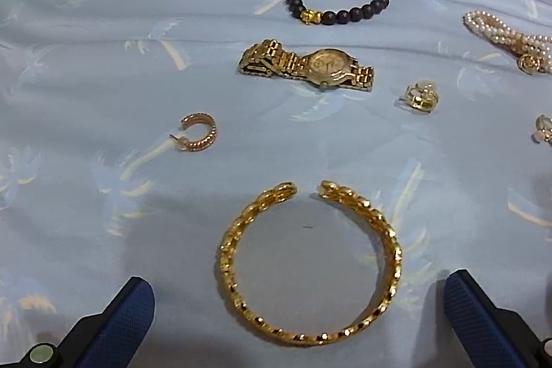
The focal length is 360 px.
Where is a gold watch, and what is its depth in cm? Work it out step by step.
Location: (329, 67)
Opposite edges: (242, 56), (373, 74)
Span in pixels = √((373 - 242)² + (74 - 56)²) = 132 px
Actual span ≈ 6.3 cm
Depth = focal length · actual span / span in pixels = 360 · 6.3 / 132 = 17.2 cm
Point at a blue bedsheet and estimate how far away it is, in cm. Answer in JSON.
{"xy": [21, 176], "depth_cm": 14.0}
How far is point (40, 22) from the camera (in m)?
0.213
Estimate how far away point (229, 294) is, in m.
0.111
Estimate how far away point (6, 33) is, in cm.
21.4
